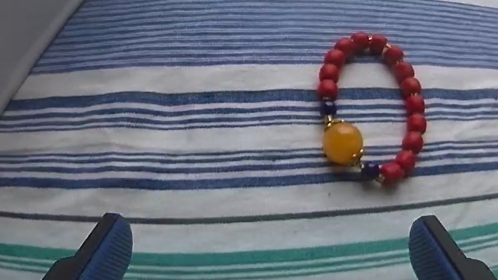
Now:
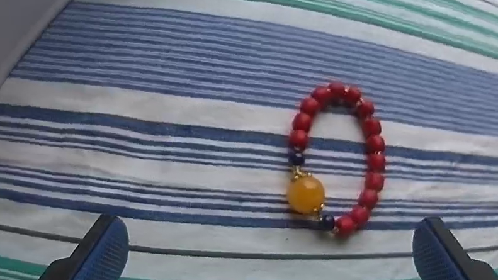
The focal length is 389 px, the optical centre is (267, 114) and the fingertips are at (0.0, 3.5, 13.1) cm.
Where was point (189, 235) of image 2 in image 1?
[221, 200]
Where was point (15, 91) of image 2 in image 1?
[36, 86]
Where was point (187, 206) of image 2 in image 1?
[217, 171]
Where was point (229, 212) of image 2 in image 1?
[262, 173]
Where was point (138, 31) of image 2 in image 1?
[152, 15]
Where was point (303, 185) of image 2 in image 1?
[338, 132]
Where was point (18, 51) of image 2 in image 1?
[36, 49]
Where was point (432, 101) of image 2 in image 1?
[463, 42]
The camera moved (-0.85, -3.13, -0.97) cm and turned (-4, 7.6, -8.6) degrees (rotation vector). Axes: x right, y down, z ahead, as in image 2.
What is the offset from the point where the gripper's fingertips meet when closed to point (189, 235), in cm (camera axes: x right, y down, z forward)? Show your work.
Same point in image 1: (221, 200)
Lens distortion: small
Without the rotation = (221, 200) rotated by (4, -7.6, 8.6) degrees = (158, 162)
Shift in y = 162 - 235 = -73 px
Pixels from centre = 162 - 114 = 48 px
Depth = (focal length · move down - pixels from centre · move ahead) / shift = (389 · (-3.13) - 48 · (-0.97)) / (-73) = (-1217.57 - (-46.56)) / (-73) = -1171.01 / (-73) = 16.0 cm
Right of the camera ≈ -3.4 cm
Down from the camera ≈ 5.2 cm
From the fingertips = (right, down, depth) - fingertips = (-3.4, 5.2, 16.0) - (0.0, 3.5, 13.1) = (-3.4, 1.7, 2.9) cm
Would the fingertips close on that exact spot? no
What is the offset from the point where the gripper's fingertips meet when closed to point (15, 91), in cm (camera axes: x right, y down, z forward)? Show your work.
Same point in image 1: (36, 86)
Lens distortion: too large to triangulate
Estimated depth ≈ 15.4 cm
Right of the camera ≈ -11.8 cm
Down from the camera ≈ -1.1 cm
From the fingertips = (right, down, depth) - fingertips = (-11.8, -1.1, 15.4) - (0.0, 3.5, 13.1) = (-11.8, -4.6, 2.3) cm
Would the fingertips close on that exact spot? no
